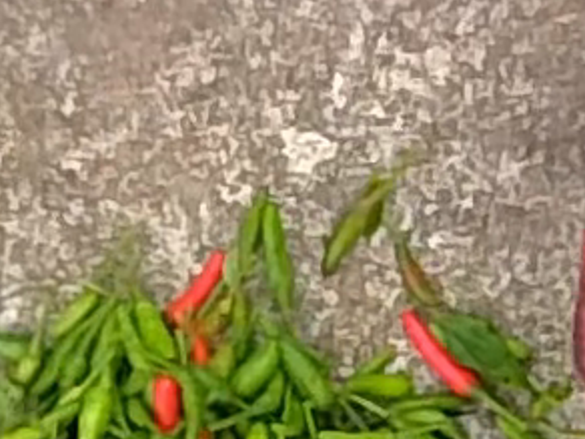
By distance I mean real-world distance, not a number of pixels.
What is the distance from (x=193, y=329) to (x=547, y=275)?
139mm

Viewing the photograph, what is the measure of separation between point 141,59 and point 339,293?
12.0cm

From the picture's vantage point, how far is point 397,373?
482 millimetres

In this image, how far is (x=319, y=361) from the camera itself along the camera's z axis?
47.5cm

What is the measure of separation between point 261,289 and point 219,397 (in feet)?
0.151

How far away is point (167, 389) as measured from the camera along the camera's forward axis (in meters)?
0.459

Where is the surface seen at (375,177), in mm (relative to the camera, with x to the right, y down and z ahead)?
(32, -16, 485)

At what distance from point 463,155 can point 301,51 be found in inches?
2.97

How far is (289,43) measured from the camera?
487 millimetres

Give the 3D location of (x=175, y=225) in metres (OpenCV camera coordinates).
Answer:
(-0.046, 0.002, 0.489)

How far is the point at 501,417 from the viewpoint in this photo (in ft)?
1.563

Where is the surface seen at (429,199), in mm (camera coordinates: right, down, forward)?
(54, -8, 487)

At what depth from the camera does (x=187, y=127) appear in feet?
1.601

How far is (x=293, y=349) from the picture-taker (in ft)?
1.545

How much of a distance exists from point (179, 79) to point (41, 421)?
0.140 meters

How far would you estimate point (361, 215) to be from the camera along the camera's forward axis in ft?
1.583

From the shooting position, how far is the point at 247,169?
1.602 feet

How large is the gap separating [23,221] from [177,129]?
0.229 feet
